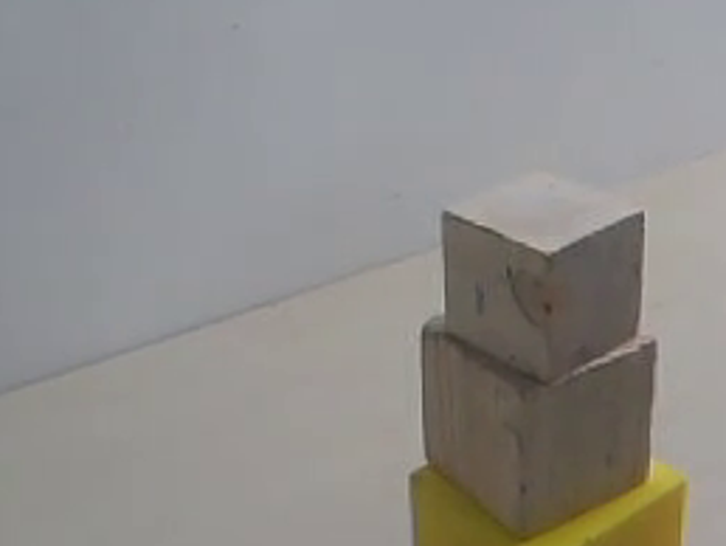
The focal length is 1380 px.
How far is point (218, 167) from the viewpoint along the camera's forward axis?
76.4 centimetres

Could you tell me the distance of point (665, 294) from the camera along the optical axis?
79.6 centimetres

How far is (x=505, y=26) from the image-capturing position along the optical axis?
0.832 m

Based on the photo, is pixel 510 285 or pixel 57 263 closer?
pixel 510 285

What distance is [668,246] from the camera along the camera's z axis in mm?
851

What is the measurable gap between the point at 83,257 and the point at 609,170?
0.368 m

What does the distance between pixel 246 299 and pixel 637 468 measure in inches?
17.12

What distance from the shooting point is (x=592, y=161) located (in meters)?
0.917

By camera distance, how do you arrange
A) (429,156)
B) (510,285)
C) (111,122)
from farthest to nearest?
(429,156) > (111,122) > (510,285)

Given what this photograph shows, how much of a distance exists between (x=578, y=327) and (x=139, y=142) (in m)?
0.413

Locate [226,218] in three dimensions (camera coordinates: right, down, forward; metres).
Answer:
(-0.074, -0.030, 0.778)

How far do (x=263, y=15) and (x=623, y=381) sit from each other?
418mm

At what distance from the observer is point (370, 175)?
821 mm

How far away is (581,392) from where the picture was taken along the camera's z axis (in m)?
0.371

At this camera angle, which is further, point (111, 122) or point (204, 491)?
point (111, 122)

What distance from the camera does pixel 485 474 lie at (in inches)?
15.32

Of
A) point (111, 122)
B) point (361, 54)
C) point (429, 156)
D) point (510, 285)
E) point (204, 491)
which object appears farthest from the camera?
point (429, 156)

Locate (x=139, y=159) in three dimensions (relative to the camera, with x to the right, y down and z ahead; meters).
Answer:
(-0.114, -0.058, 0.736)

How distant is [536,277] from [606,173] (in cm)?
59.1

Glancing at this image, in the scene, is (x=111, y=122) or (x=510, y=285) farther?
(x=111, y=122)

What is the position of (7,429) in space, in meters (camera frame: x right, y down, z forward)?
(-0.176, 0.079, 0.712)

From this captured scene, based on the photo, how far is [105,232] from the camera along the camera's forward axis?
742 mm

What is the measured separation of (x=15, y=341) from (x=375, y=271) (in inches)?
8.47
